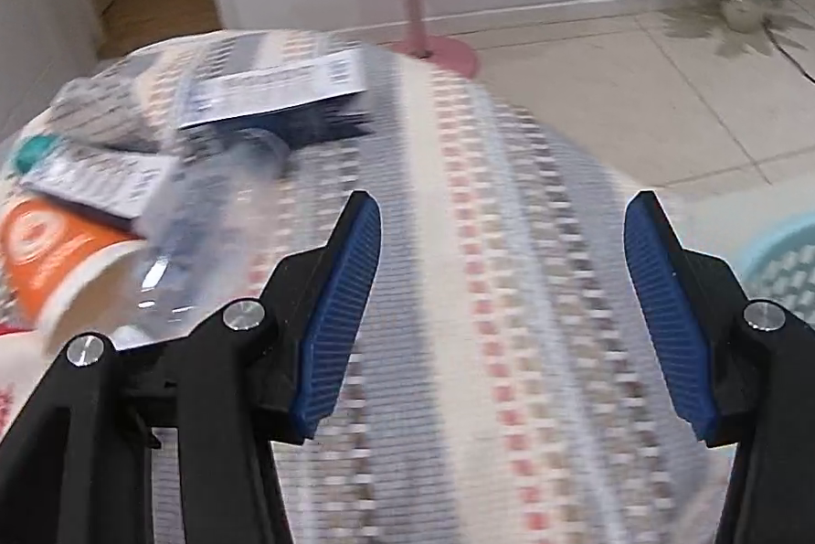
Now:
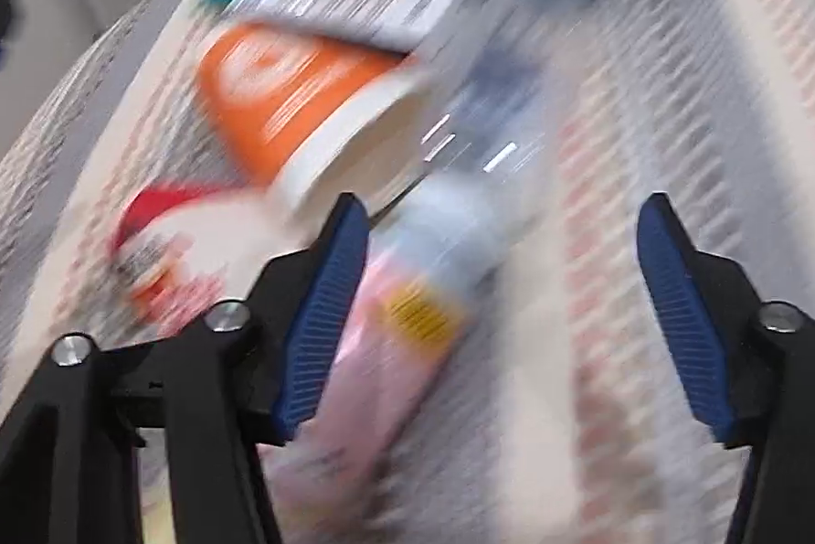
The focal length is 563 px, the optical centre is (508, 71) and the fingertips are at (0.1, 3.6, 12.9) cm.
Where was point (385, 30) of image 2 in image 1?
[116, 206]
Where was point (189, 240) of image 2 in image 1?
out of view
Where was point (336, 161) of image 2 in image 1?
[69, 310]
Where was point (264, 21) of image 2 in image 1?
[41, 196]
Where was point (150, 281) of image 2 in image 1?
out of view
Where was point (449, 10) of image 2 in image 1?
[156, 190]
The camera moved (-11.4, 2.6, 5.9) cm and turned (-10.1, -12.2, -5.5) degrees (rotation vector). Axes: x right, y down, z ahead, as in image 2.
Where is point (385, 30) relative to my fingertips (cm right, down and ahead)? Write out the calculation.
Match in image 1: (116, 206)
Lens distortion: too large to triangulate
Depth ≈ 25.2 cm
Right of the camera = (x - centre x) × depth / focal length = (385 - 508) × 25.2 / 563 = -5.5 cm
Down from the camera = (y - centre y) × depth / focal length = (30 - 71) × 25.2 / 563 = -1.8 cm
From the fingertips = (right, down, depth) - fingertips = (-5.5, -1.8, 25.2) - (0.1, 3.6, 12.9) = (-5.6, -5.4, 12.3) cm
Would closing now pinch that exact spot? no
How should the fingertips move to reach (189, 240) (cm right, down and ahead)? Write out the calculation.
Match in image 1: out of view, so can't triangulate
Depth ≈ 17.2 cm
Right of the camera ≈ -11.5 cm
Down from the camera ≈ 6.1 cm
From the fingertips = (right, down, depth) - fingertips = (-11.5, 6.1, 17.2) - (0.1, 3.6, 12.9) = (-11.6, 2.5, 4.3) cm
Would closing now pinch that exact spot? no
